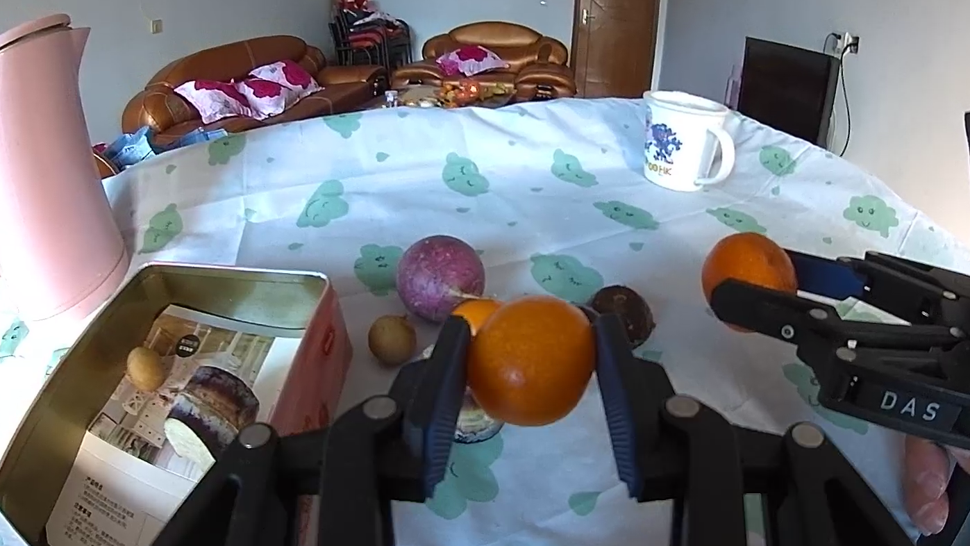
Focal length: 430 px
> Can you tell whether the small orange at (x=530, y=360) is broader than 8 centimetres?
no
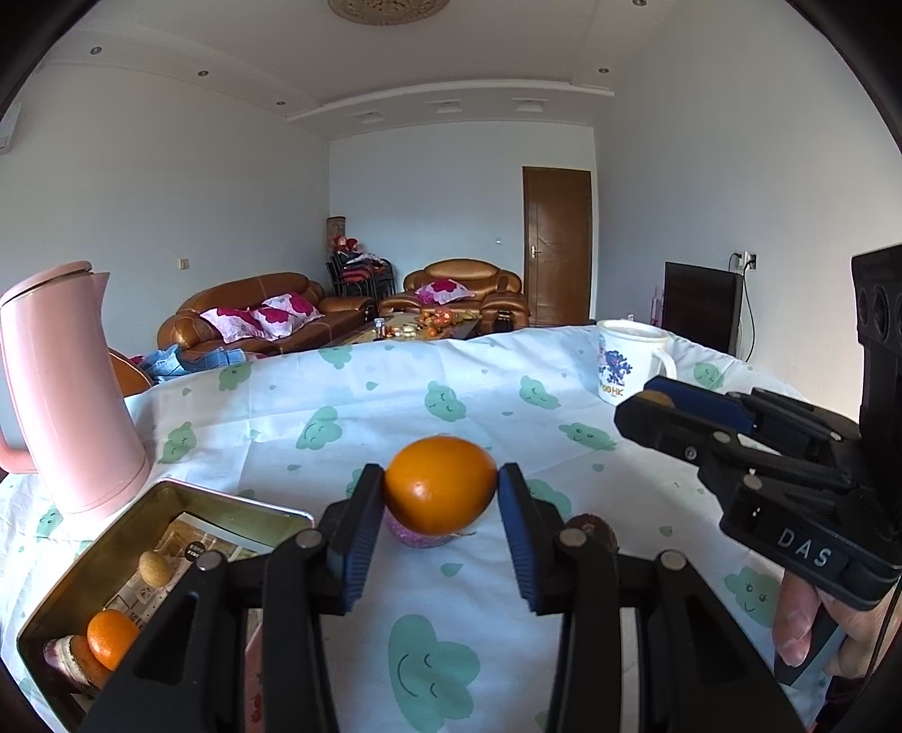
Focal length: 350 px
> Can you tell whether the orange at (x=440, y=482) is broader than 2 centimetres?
yes
